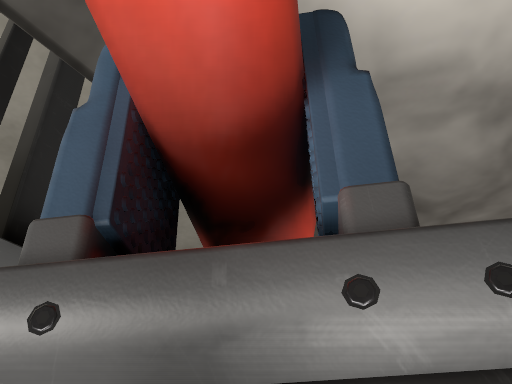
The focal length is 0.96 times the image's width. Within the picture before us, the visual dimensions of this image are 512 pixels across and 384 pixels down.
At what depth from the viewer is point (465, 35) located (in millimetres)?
186

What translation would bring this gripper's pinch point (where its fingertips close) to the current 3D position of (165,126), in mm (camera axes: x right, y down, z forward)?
(-11, 16, -35)

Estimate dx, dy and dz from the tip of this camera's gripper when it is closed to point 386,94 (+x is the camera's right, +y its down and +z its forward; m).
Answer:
(0.062, -0.014, 0.081)

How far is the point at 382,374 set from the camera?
0.06 meters

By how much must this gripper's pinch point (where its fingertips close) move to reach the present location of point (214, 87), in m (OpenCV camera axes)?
(-0.001, 0.010, -0.046)

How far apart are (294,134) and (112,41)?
0.04 metres

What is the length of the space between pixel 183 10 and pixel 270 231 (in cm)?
6.5

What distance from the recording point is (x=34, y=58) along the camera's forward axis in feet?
4.18

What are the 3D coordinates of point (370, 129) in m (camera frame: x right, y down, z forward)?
(0.020, -0.011, 0.087)

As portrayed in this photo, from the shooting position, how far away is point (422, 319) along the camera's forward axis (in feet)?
0.20

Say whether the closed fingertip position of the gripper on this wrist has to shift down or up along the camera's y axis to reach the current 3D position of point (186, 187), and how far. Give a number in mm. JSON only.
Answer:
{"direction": "down", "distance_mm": 27}

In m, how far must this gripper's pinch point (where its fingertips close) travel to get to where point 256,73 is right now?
0.05

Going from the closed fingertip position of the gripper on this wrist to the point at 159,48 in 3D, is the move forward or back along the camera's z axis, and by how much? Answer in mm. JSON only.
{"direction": "back", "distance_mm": 52}

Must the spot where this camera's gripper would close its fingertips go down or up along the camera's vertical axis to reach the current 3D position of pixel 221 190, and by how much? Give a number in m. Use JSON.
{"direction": "down", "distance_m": 0.028}

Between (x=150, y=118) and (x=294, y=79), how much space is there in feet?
0.09

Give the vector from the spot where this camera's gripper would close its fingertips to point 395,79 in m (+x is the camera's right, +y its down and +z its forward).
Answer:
(0.063, -0.018, 0.075)

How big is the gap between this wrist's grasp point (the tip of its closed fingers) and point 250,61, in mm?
48

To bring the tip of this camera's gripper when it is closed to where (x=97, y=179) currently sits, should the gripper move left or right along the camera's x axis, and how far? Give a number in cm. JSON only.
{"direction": "left", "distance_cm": 2.3}

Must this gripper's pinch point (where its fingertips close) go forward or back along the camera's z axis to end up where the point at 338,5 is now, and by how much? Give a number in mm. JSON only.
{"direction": "forward", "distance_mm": 46}

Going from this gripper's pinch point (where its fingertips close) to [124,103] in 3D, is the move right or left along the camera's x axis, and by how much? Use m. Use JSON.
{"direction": "left", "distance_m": 0.021}
